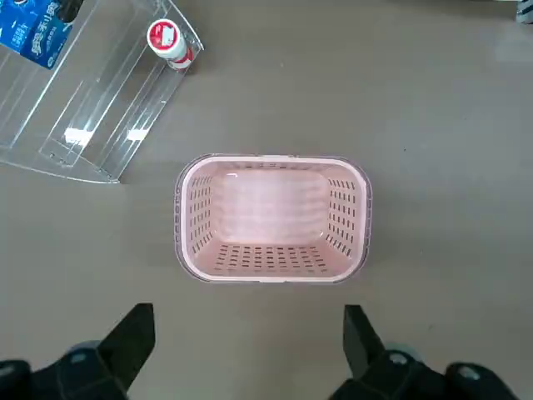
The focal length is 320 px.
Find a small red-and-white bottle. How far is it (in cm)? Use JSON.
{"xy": [171, 42], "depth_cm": 51.1}
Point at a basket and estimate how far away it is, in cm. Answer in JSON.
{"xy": [271, 218], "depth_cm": 66.7}
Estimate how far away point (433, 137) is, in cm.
66.3
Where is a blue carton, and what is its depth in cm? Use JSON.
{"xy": [36, 32], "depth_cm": 38.3}
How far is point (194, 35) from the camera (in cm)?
58.2
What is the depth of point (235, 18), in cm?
62.1
